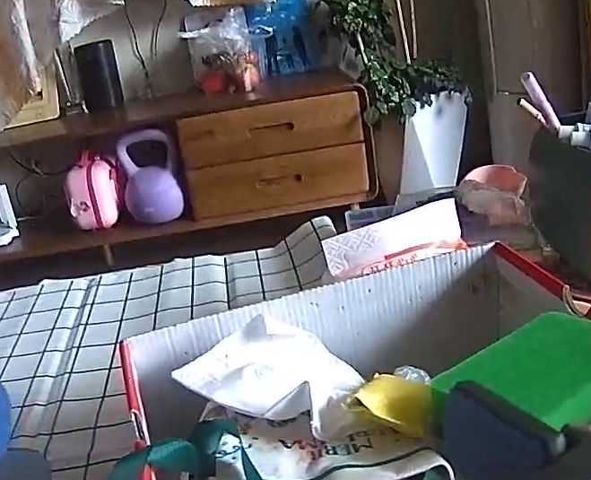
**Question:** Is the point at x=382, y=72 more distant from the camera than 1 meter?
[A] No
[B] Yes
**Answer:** [B] Yes

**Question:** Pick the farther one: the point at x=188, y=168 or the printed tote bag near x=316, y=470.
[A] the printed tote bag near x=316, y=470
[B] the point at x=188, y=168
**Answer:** [B] the point at x=188, y=168

